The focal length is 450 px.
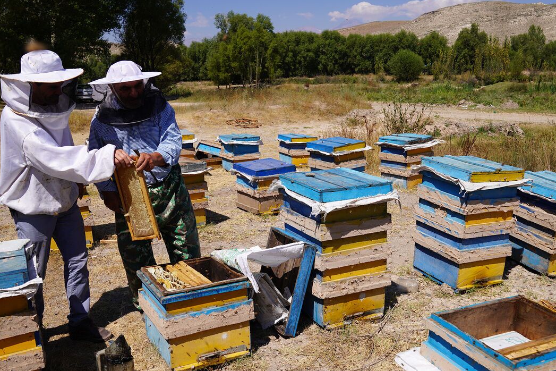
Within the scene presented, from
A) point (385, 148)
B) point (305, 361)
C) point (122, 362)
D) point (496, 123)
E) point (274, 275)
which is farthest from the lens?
point (496, 123)

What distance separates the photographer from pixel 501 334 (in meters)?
2.92

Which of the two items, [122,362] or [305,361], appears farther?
[305,361]

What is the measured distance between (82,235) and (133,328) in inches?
32.8

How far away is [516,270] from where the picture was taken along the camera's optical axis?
461 cm

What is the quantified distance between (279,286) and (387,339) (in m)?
0.91

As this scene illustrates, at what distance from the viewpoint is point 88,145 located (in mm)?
3197

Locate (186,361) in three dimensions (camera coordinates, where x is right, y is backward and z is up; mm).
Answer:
(-572, -2815, -1091)

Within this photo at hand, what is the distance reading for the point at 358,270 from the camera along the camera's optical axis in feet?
11.1

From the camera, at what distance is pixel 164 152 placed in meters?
3.13

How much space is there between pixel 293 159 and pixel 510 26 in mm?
80843

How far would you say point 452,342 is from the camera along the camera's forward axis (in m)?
2.31

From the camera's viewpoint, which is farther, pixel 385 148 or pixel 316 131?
pixel 316 131

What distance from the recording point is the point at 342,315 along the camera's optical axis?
3.42 meters

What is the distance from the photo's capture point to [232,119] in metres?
16.9

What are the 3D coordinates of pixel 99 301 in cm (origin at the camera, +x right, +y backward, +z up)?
(-158, -399, -102)

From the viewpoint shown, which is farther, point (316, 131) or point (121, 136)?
point (316, 131)

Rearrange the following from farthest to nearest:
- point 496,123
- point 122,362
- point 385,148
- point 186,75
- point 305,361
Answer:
1. point 186,75
2. point 496,123
3. point 385,148
4. point 305,361
5. point 122,362

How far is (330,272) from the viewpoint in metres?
3.26

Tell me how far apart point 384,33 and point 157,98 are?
184ft

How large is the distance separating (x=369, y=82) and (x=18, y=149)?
35145mm

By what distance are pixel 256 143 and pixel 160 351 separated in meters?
5.73

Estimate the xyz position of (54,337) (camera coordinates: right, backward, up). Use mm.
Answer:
(-1665, -3364, -1131)
